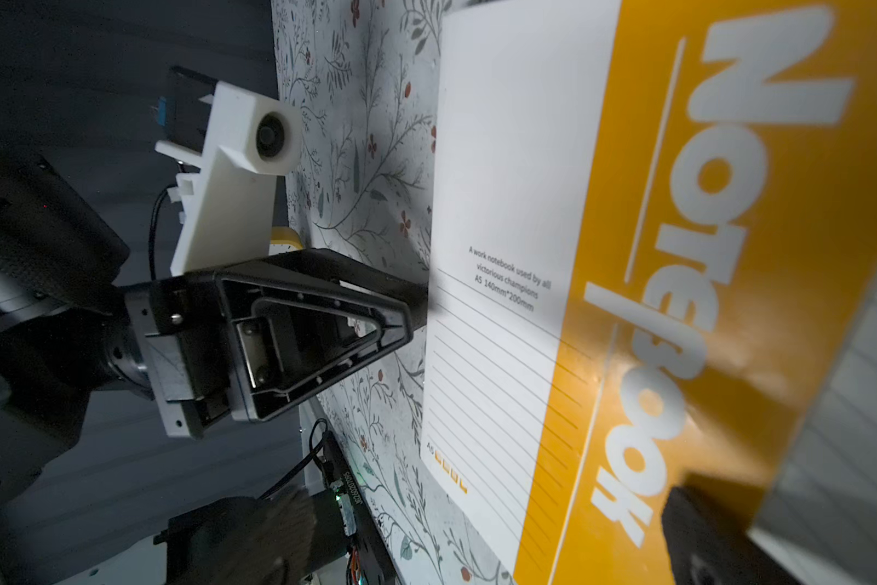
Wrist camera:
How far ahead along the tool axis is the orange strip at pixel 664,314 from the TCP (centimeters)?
2.0 centimeters.
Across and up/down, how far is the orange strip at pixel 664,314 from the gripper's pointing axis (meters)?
Right by 0.044 meters / up by 0.042 meters.
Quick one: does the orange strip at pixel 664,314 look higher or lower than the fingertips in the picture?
Higher.
